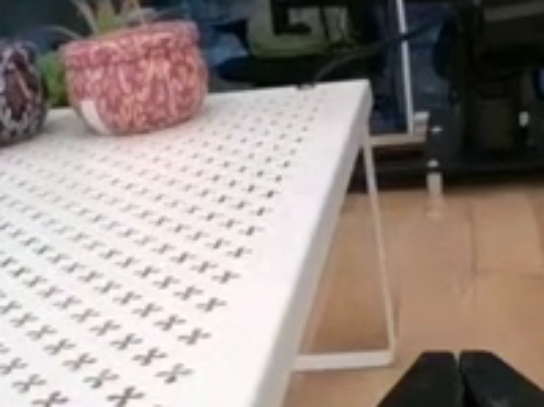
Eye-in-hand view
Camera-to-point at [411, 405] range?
approx. 0.086 metres
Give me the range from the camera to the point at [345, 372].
approx. 0.496 metres
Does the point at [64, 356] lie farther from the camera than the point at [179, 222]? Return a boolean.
false
